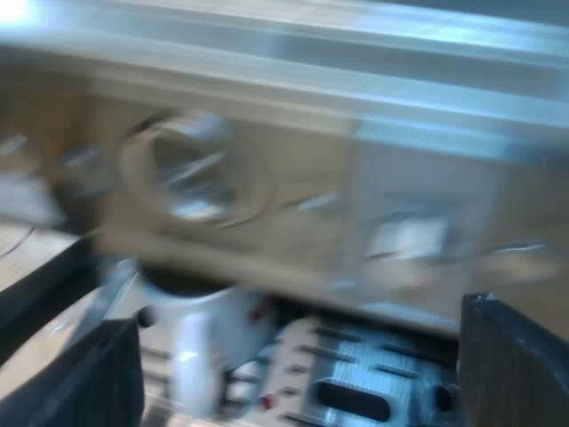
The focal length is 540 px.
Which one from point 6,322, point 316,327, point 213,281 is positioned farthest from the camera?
point 316,327

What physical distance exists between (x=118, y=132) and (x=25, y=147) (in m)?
0.044

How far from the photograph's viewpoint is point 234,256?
204 millimetres

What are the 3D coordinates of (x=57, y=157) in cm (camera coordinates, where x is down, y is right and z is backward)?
(-2.3, -8.3, -19.2)

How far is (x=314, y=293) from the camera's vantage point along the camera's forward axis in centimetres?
20.5

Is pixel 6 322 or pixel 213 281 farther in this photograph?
pixel 213 281

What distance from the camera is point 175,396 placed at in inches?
14.46

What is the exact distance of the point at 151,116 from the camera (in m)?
0.163

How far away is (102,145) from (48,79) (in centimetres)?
2.5

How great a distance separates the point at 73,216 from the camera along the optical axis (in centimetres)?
21.9

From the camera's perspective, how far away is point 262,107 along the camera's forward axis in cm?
14.7

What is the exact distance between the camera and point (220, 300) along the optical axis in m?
0.310

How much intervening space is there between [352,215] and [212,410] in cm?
22.9

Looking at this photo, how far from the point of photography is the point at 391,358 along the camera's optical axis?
374mm

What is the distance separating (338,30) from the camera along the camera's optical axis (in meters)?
0.146

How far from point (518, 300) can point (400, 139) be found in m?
0.070

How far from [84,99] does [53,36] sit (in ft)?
0.063

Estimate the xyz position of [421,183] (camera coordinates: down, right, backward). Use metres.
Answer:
(-0.011, 0.035, -0.149)

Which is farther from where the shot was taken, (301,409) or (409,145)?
(301,409)

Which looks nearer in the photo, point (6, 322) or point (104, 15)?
point (104, 15)

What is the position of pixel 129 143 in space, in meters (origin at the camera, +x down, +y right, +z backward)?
(-0.026, -0.052, -0.175)

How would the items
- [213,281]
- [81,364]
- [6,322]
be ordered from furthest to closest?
[213,281], [6,322], [81,364]

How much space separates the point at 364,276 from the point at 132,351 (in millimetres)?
102
